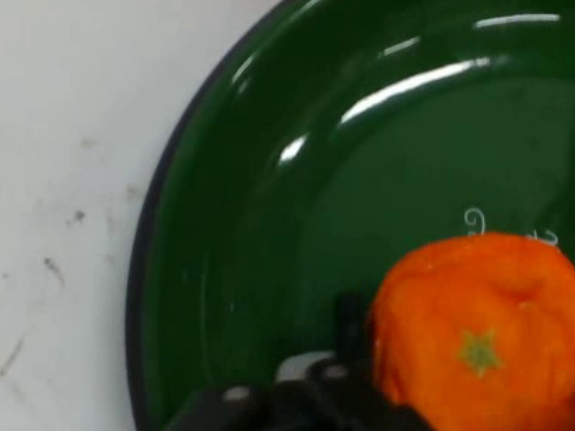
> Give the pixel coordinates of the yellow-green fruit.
no yellow-green fruit visible
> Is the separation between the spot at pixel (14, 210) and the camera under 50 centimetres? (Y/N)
Y
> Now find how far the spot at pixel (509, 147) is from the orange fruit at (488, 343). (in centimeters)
around 8.9 centimetres
